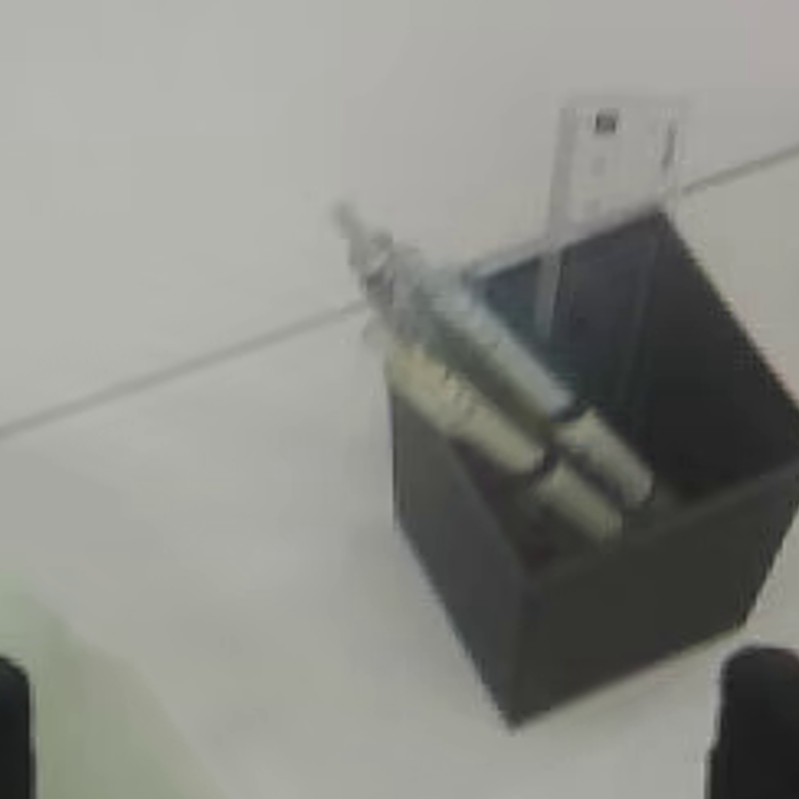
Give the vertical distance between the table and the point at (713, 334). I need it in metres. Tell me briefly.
It's 0.100 meters up.
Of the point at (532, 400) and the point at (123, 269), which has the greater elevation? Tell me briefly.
It's the point at (532, 400).
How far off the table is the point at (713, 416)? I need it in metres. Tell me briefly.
Its height is 0.081 meters.
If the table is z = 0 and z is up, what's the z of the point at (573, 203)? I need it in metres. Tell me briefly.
It's 0.118 meters up.
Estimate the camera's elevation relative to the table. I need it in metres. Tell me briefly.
It's 0.412 meters up.
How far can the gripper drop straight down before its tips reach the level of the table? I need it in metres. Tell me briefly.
The drop is 0.292 meters.
